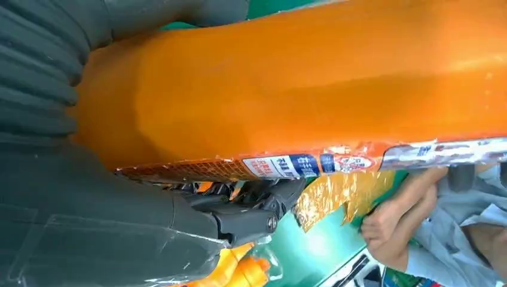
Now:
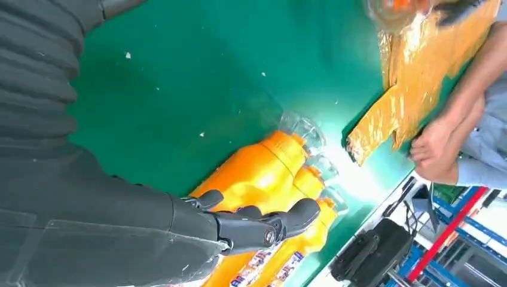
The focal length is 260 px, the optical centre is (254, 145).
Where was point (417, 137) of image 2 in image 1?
[369, 215]
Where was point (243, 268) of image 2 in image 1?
out of view
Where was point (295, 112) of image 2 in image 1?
hidden
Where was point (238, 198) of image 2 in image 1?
hidden
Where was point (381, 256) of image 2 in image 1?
out of view
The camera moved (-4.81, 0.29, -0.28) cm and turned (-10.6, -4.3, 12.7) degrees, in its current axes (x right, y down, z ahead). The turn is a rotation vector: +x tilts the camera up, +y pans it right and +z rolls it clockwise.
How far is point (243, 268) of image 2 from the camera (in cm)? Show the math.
Match in image 1: out of view, so can't triangulate
Depth by eye ~ 31.8 cm
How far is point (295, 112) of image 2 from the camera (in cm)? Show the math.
Match in image 1: hidden, so can't triangulate
Depth by eye ~ 31.9 cm
